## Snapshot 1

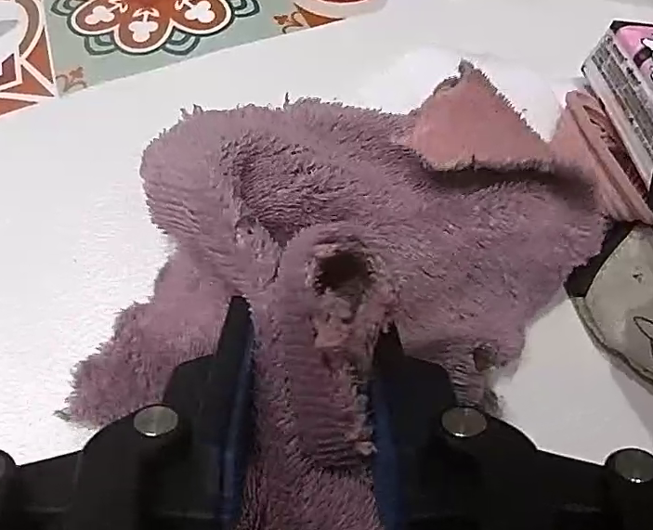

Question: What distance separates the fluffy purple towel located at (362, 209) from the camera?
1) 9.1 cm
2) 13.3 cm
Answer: 2

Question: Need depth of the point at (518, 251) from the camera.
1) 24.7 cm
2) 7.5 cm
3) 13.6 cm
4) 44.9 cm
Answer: 3

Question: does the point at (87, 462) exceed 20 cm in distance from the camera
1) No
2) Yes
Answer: 1

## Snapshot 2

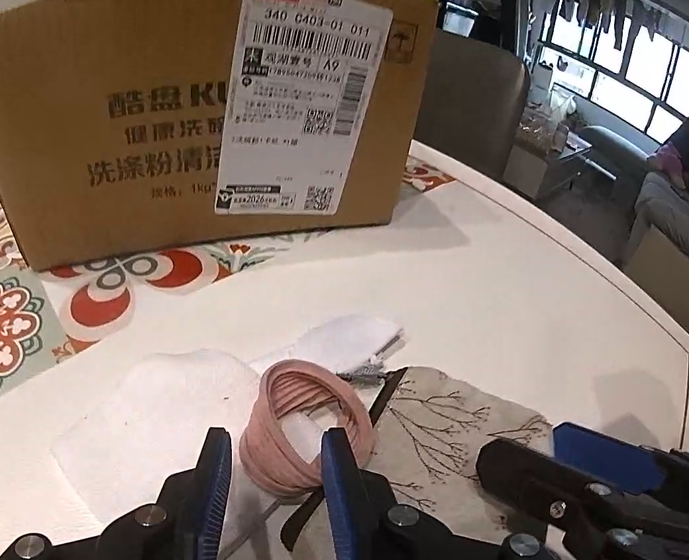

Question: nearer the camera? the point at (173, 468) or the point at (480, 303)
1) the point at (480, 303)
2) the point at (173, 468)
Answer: 2

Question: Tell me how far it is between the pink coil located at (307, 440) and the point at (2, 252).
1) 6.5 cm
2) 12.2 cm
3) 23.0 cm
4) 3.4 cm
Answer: 3

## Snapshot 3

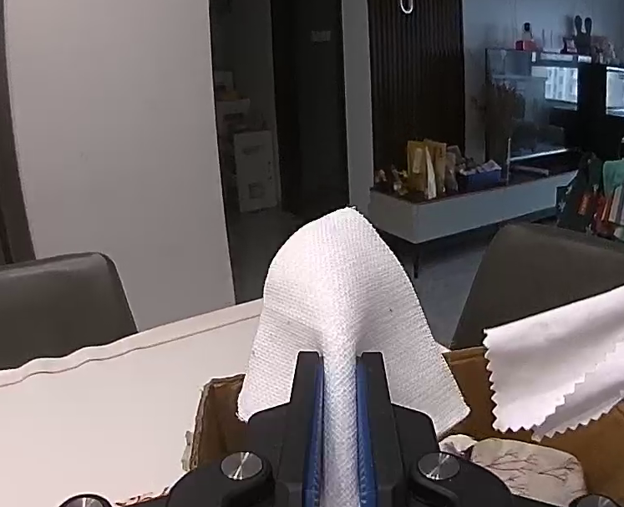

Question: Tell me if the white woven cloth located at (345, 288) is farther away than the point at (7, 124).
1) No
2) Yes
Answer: 1

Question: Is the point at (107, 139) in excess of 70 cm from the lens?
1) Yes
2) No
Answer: 1

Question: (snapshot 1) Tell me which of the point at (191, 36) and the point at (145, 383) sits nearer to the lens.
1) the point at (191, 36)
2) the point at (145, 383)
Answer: 2

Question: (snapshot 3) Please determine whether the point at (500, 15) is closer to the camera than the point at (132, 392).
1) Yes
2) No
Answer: 2

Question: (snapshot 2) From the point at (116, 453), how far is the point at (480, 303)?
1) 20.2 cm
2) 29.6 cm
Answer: 1

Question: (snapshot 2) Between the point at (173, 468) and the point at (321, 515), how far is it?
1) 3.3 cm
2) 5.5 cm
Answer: 2

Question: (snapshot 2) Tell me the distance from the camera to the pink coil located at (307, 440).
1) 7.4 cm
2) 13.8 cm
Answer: 2

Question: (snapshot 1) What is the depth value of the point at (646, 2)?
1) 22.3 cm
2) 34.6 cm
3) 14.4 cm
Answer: 1

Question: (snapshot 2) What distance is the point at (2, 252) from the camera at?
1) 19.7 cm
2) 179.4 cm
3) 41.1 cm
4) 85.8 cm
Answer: 1

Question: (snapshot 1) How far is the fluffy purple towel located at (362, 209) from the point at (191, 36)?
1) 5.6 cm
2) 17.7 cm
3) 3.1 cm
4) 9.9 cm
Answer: 4

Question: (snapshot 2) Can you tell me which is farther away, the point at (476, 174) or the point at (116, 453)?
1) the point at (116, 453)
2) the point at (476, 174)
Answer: 2

